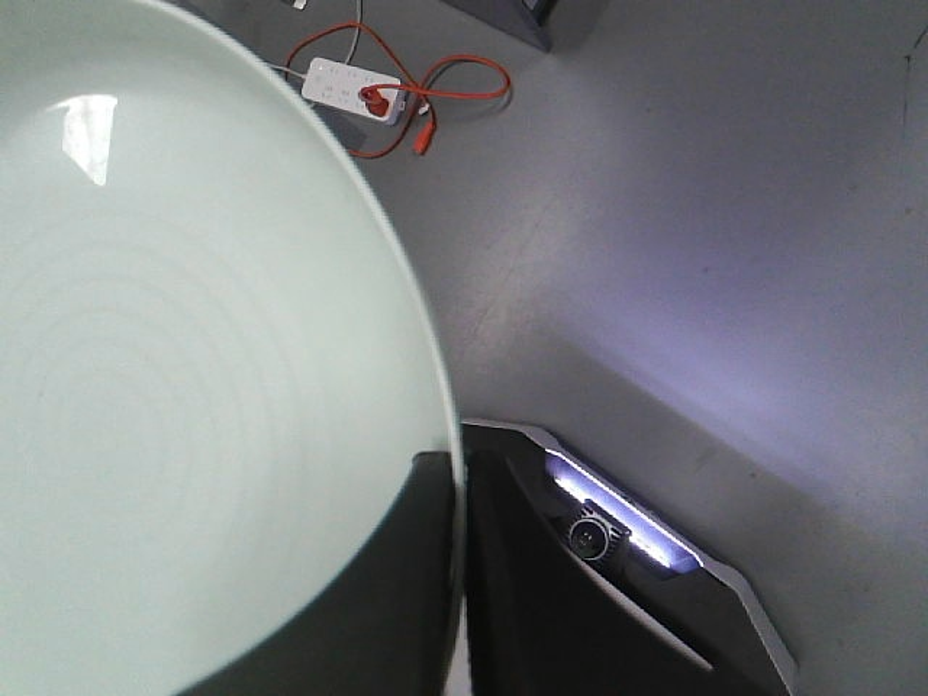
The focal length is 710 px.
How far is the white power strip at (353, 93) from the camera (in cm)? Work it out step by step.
Real span: about 8.1 cm
Edges: (348, 112), (361, 68)
Span in pixels = sqrt((361 - 348)^2 + (112 - 68)^2) = 46 px
Depth = focal length * real span / span in pixels = 710 * 8.1 / 46 = 125.0 cm
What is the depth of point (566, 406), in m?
1.087
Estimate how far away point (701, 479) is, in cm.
99.5
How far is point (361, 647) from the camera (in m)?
0.064
